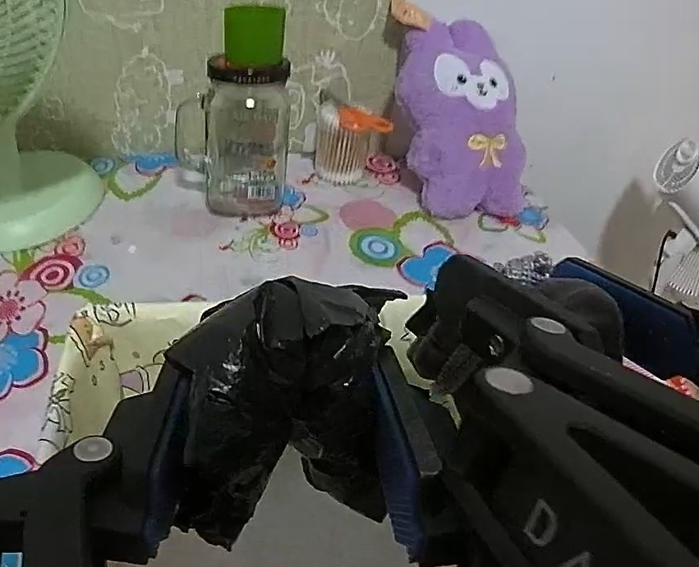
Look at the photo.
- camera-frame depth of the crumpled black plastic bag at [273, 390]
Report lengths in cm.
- About 9.6 centimetres
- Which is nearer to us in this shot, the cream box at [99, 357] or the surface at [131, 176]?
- The cream box at [99, 357]
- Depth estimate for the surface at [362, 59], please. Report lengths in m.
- About 0.535 metres
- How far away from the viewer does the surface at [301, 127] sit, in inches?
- About 22.4 inches
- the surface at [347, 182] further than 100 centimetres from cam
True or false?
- False
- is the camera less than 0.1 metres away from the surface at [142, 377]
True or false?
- False
